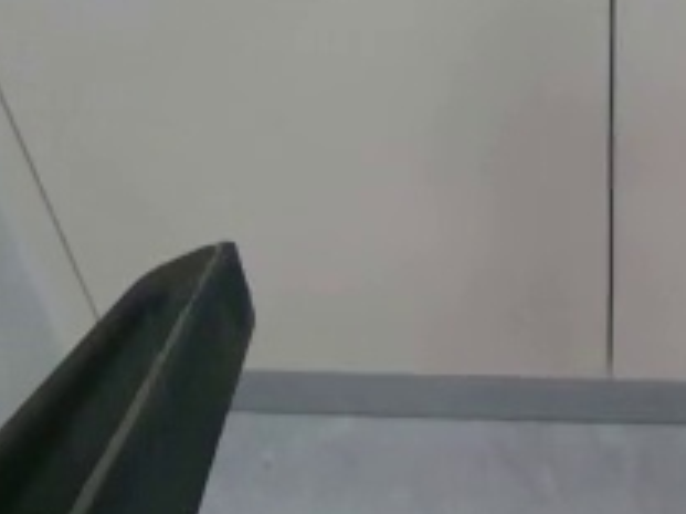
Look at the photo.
> What's the depth to pixel <223, 38> (metres)?
0.731 metres.
> depth from camera for pixel <273, 54>
Report lengths in metres.
0.730 metres.
> how far is pixel <223, 38> from pixel <409, 492> in real life
Report lengths in metres.
0.446 metres.
> Does pixel <409, 492> lie beyond 2.2 metres of the camera?
No.
> What is the depth value of pixel <396, 74> (metres)?
0.723 metres.
> How far into the scene is pixel <594, 58>, counting from the camera (metres)?
0.682 metres.
> At what distance from the camera does pixel <309, 260> appear (metres)?
0.848 metres.
